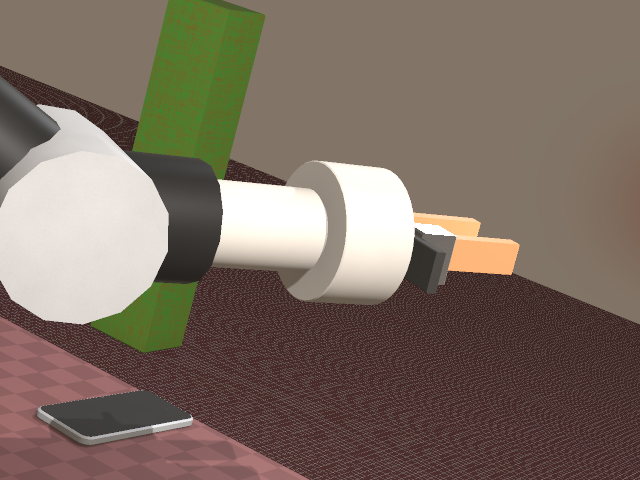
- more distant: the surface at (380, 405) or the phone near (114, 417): surface at (380, 405)
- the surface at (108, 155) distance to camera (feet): 2.1
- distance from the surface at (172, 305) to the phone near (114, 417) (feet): 8.0
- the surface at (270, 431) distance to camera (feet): 11.3
